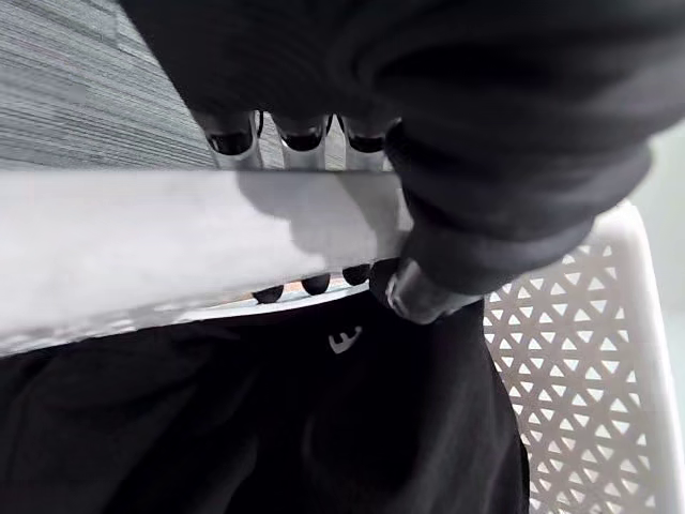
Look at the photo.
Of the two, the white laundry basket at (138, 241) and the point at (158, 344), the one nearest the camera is the white laundry basket at (138, 241).
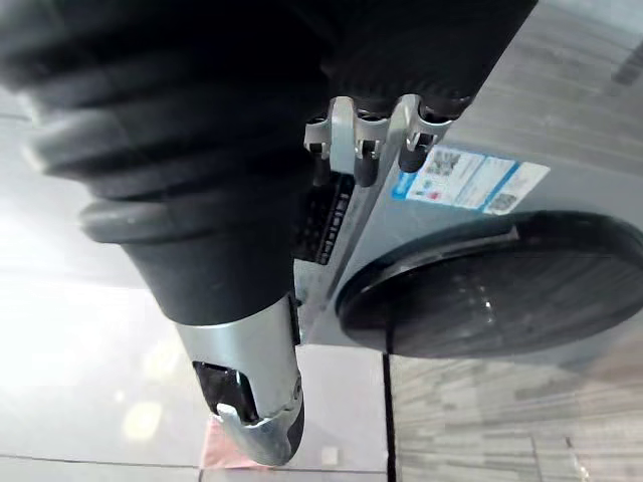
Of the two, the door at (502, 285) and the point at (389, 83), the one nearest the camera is the point at (389, 83).
